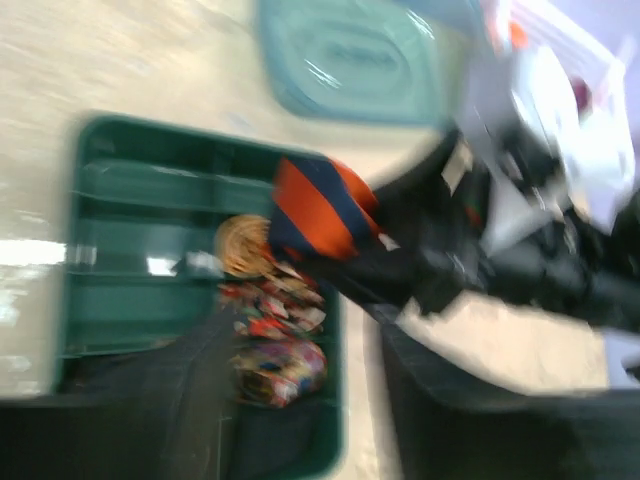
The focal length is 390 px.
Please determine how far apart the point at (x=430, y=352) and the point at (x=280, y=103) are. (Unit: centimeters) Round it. 43 cm
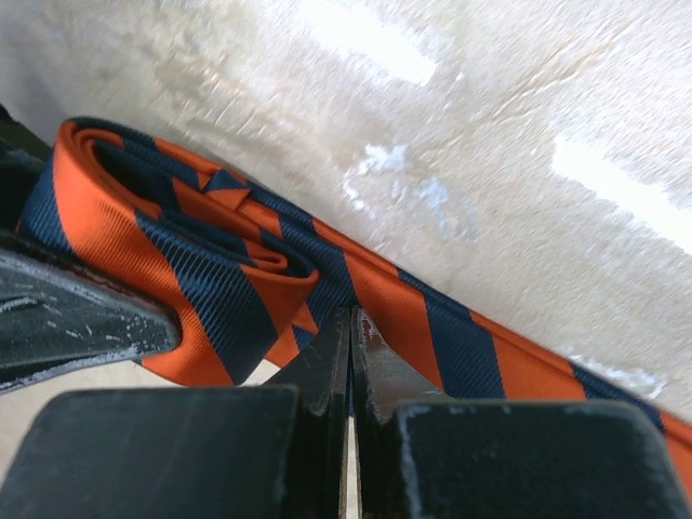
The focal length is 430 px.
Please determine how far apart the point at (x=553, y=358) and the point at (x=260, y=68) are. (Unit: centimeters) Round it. 14 cm
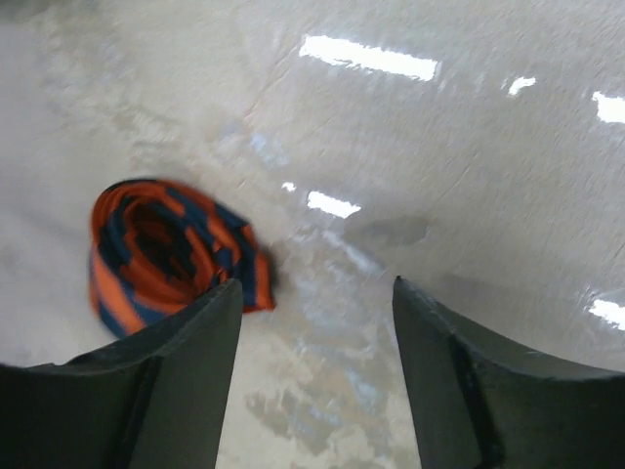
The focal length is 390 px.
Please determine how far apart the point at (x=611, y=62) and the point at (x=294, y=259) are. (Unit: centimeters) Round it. 15 cm
